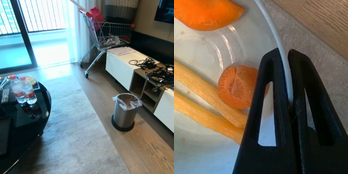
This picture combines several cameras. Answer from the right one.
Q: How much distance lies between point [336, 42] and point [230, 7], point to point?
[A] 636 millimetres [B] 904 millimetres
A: A
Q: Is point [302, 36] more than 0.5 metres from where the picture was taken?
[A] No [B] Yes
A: B
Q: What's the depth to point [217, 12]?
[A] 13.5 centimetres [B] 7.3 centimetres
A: A
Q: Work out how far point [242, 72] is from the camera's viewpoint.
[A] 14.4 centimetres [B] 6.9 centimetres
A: A
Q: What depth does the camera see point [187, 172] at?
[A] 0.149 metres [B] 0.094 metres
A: A
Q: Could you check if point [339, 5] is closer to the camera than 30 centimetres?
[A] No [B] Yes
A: A
